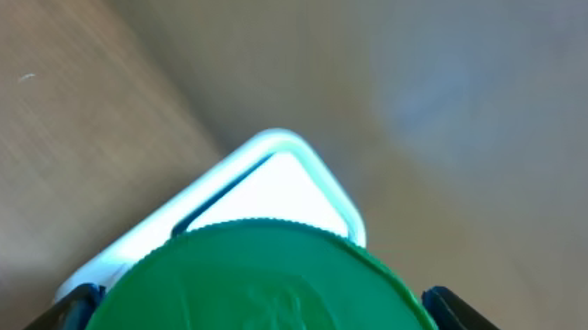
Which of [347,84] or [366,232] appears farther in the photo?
[366,232]

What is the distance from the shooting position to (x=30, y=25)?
0.852 feet

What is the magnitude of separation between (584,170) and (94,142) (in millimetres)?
257

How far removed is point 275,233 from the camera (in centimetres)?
7.5

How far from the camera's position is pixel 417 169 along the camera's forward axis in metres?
0.267

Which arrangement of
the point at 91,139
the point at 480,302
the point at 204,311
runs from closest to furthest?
the point at 204,311 → the point at 91,139 → the point at 480,302

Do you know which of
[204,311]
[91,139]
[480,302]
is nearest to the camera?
[204,311]

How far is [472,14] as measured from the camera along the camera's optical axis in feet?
0.706

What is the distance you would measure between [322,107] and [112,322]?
0.224 meters

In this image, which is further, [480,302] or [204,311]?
[480,302]

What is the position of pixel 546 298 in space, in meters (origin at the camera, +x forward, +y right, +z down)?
(0.264, 0.142, 0.075)

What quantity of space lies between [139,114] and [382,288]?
0.247 meters

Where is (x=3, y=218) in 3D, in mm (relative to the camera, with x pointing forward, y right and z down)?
(212, -139, 26)

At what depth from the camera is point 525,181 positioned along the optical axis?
23.9 centimetres

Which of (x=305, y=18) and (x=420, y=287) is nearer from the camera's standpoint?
(x=305, y=18)

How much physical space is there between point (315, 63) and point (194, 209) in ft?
0.387

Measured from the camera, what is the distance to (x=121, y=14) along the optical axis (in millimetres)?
309

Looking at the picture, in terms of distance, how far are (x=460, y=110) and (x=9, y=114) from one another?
237 millimetres

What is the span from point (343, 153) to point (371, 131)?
0.083 feet

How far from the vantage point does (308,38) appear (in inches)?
10.38

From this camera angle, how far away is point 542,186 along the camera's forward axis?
9.27 inches

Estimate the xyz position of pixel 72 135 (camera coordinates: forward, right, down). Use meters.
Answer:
(0.251, -0.125, -0.017)

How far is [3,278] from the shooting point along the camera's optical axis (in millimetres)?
203
